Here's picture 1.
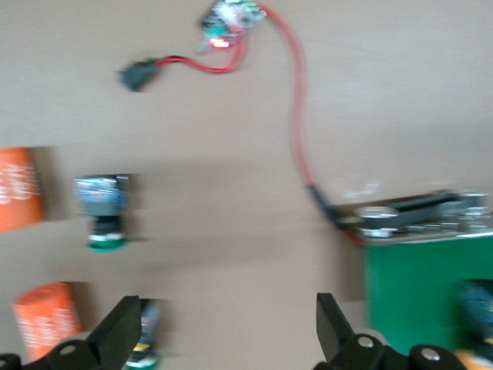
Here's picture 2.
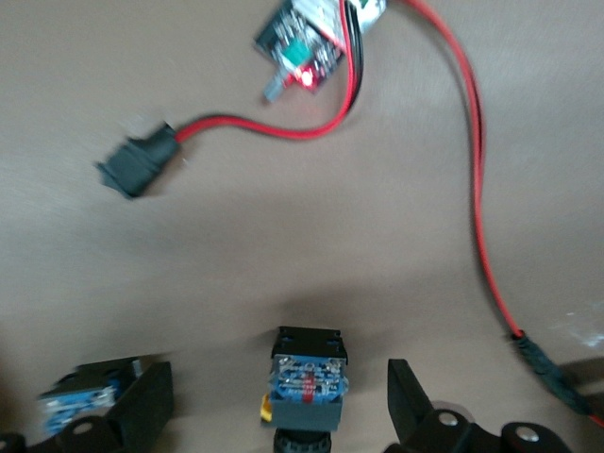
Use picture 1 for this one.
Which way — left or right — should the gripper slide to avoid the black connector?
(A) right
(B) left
A

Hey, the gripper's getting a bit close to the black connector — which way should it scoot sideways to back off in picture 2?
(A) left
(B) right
B

